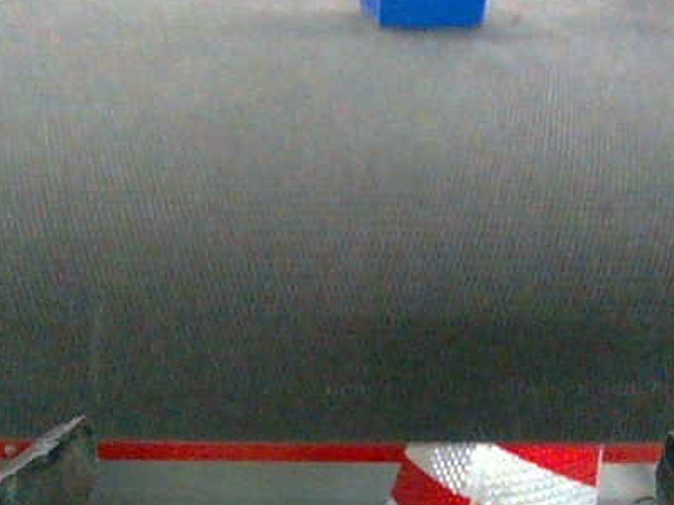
Input: Which object lies further away from the lens, pixel column 141, row 38 or pixel column 76, row 301?
Output: Pixel column 141, row 38
Input: is pixel column 434, row 46 behind pixel column 76, row 227 depth-wise
Write 1 for yes and 0 for no.
Output: 1
Input: Going by depth from the camera, is pixel column 385, row 10 the nearer one relative to pixel column 141, row 66? Write 1 for yes and 0 for no.
Output: 0
Input: Could you estimate how far pixel column 141, row 267 is from the camera, in inches?
Output: 6.1in
